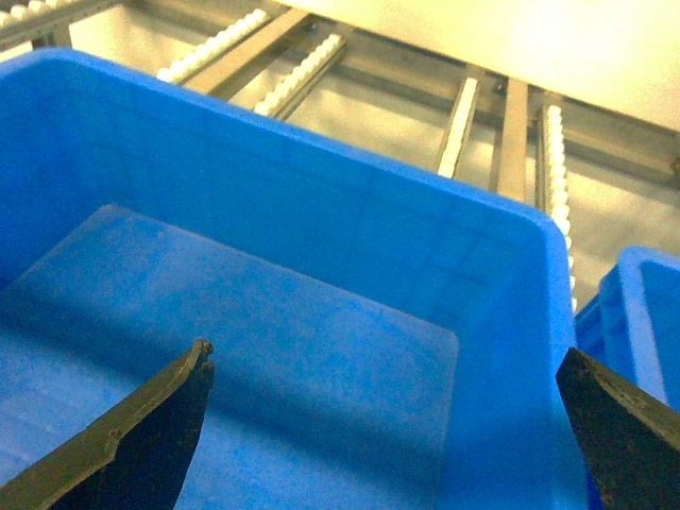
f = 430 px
Q: how far are the fingertips from the blue box seen at (430, 254) (inches)? Tell me briefly.
The blue box seen at (430, 254) lies roughly 10 in from the fingertips.
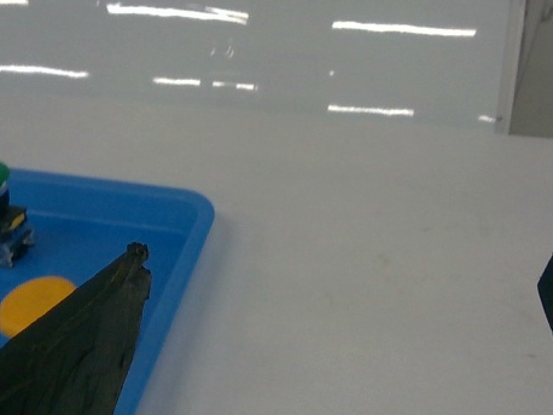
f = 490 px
Q: how far are the fingertips from the yellow button (inches)? Tell me briefly.
The yellow button lies roughly 9 in from the fingertips.
